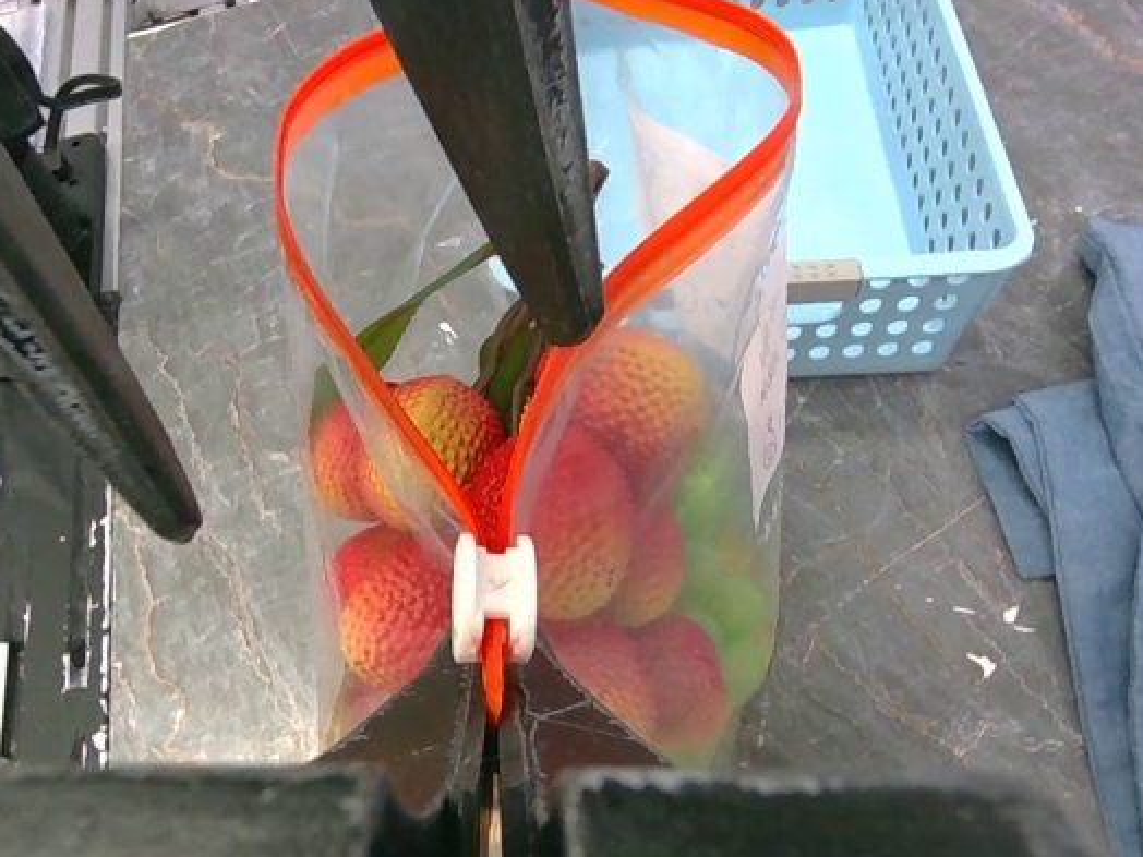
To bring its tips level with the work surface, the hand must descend 19 cm.
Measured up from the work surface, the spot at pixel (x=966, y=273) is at 8 cm.
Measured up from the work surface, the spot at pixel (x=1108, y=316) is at 4 cm.
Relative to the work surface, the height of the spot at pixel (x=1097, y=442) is 3 cm.
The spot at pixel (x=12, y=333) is 28 cm above the work surface.
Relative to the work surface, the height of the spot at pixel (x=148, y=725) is 0 cm.
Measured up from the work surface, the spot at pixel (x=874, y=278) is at 8 cm.
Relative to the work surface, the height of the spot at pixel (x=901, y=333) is 4 cm.
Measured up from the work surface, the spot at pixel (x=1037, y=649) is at 0 cm.
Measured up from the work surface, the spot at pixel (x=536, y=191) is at 27 cm.
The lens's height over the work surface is 33 cm.
